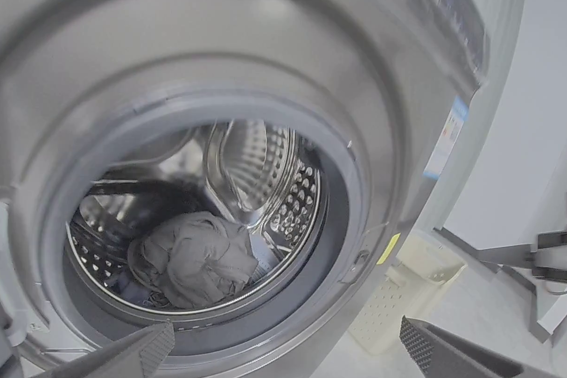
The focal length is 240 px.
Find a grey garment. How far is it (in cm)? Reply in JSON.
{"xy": [199, 260], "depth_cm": 34.3}
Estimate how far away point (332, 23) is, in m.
0.138
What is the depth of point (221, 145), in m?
0.438
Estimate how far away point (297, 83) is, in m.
0.158
